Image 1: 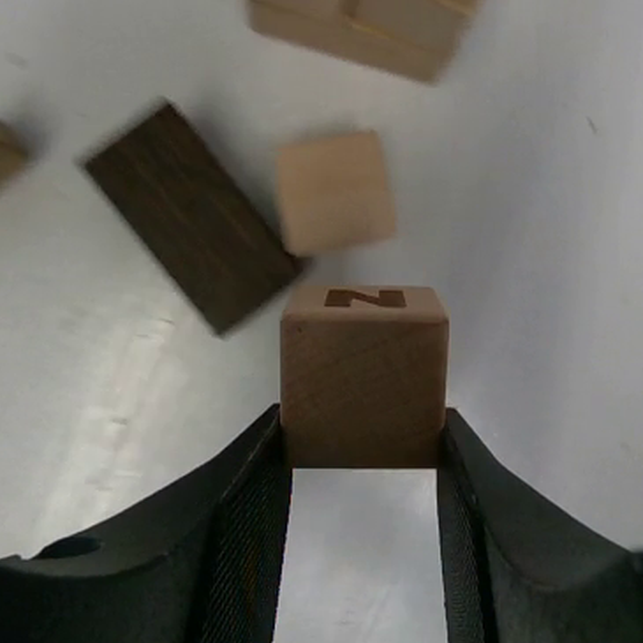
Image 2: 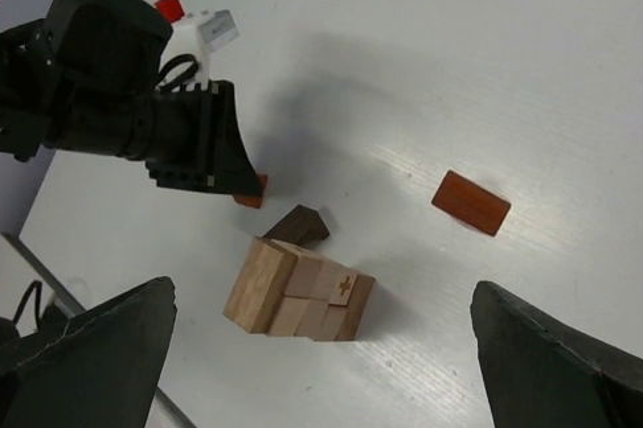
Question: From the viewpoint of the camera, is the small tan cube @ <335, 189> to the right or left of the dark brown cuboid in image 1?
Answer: right

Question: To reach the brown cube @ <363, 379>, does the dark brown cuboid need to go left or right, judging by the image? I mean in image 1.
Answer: right

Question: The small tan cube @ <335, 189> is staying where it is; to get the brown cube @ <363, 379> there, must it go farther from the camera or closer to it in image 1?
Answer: farther

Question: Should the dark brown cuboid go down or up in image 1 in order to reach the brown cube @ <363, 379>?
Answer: down

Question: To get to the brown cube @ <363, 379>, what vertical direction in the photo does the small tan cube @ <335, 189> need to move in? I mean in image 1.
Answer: down

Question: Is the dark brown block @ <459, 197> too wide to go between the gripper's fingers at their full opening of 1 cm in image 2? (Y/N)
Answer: Y

